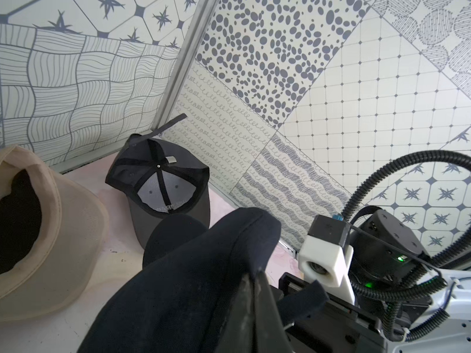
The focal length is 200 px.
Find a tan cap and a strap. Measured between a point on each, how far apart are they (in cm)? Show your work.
Tan cap: at (46, 280), depth ≈ 28.5 cm
Strap: at (182, 116), depth ≈ 43.4 cm
Gap across the image ≈ 29.5 cm
Depth gap = 43.4 - 28.5 = 14.9 cm
Total distance = √(gap across the image² + depth gap²) = √(29.5² + 14.9²) = 33.0 cm
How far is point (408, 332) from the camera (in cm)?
24.3
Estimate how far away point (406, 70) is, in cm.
46.4
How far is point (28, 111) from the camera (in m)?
0.324
